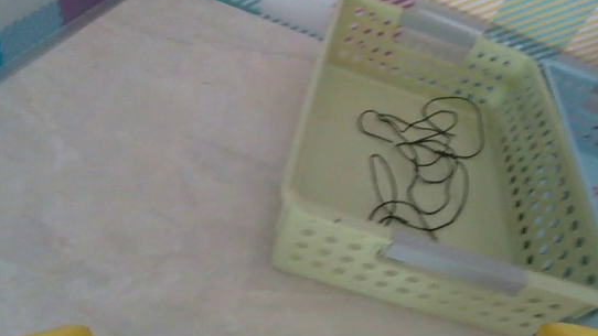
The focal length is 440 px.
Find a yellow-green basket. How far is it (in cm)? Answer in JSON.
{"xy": [339, 256], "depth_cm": 26.1}
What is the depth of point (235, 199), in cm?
32.4
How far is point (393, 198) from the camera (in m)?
0.36
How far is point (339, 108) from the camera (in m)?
0.43
